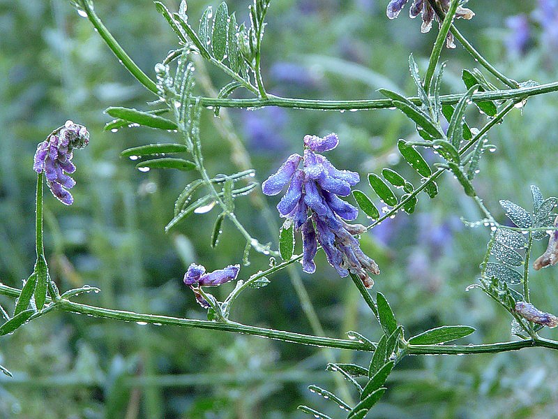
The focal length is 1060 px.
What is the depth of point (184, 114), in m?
0.209
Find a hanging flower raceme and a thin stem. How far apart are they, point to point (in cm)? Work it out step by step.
Hanging flower raceme: pixel (322, 209), depth ≈ 20.5 cm
Thin stem: pixel (39, 216), depth ≈ 20.9 cm
Offset across the image ≈ 5.6 cm
Depth offset = 20.9 - 20.5 = 0.4 cm
Distance = √(offset across the image² + depth offset²) = √(5.6² + 0.4²) = 5.6 cm
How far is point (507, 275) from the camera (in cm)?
21.8
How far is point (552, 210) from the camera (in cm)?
21.4
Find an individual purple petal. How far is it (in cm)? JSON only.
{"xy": [330, 247], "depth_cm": 20.7}
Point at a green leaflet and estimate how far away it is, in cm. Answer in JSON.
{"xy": [141, 118], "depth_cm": 20.3}
